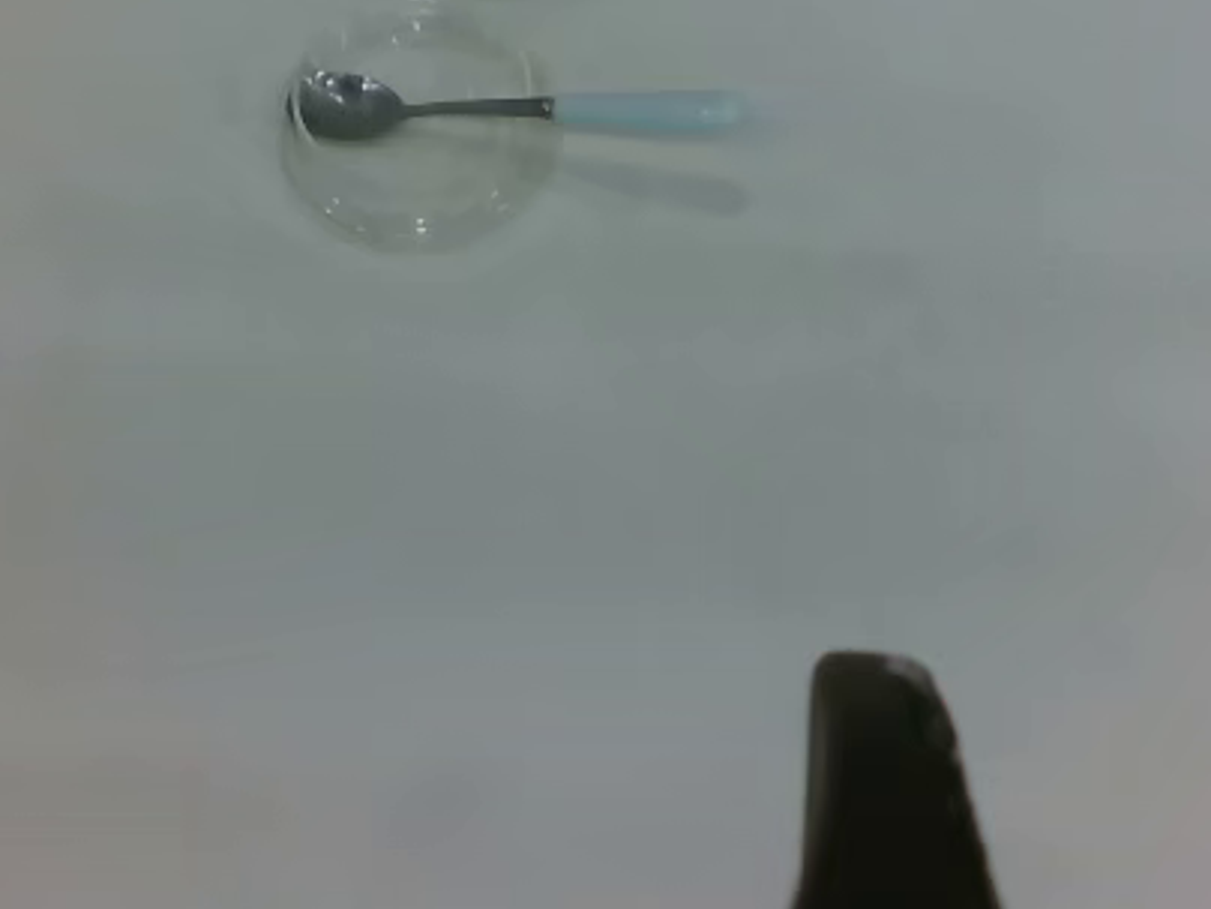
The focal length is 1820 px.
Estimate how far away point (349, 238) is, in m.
0.548
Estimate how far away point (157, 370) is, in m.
0.526
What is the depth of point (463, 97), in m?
0.574
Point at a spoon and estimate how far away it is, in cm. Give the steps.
Pixel: (346, 109)
Edge pixels: (288, 102), (731, 126)
Size in pixels = √((731 − 288)² + (126 − 102)²) = 444 px
Real size ≈ 13.8 cm
Distance from the camera = focal length × real size / size in pixels = 1820 × 13.8 / 444 = 56.6 cm
